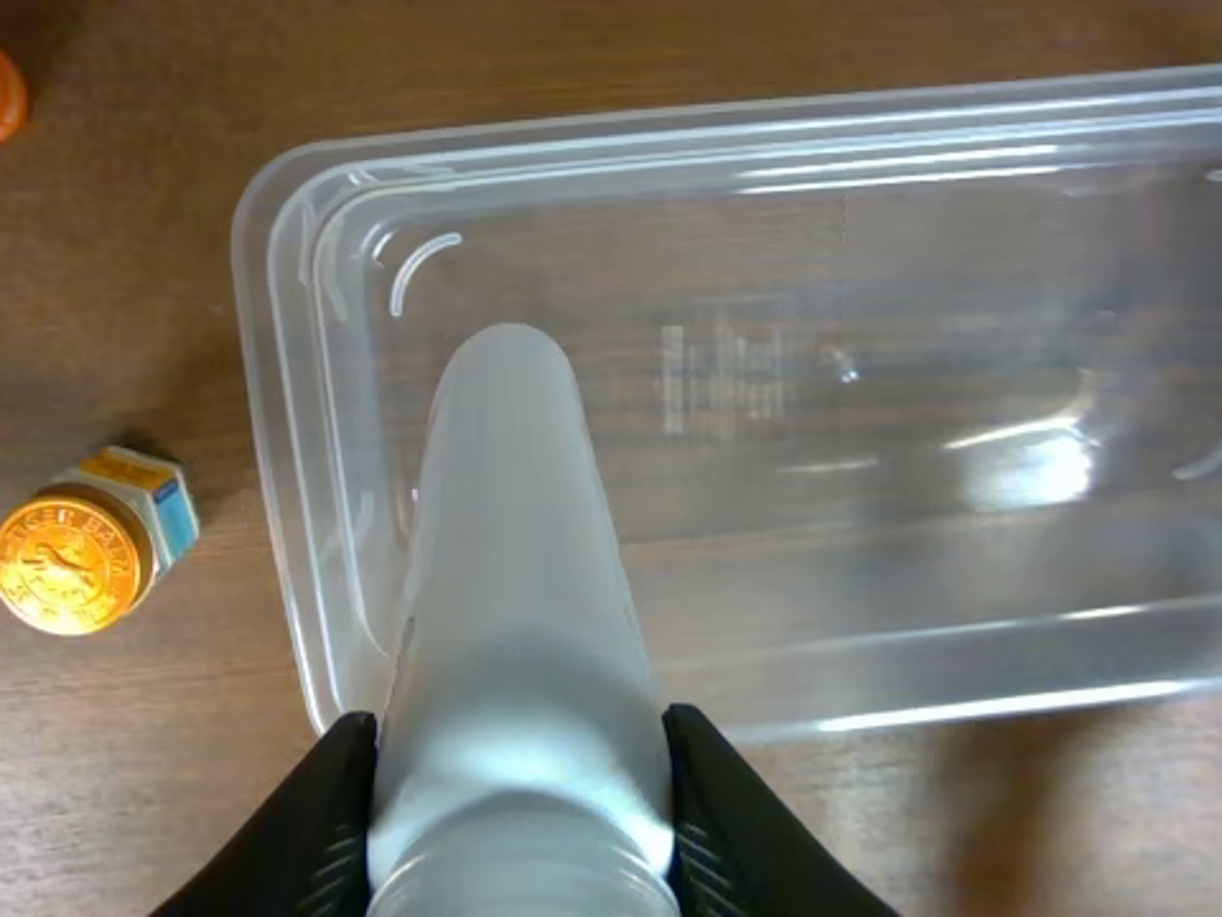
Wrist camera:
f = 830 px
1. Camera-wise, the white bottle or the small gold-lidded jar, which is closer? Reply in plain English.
The white bottle, I think.
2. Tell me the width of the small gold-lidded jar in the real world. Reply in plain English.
Best guess: 3.8 cm.
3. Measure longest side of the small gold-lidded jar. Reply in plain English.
Somewhere around 5.8 cm.
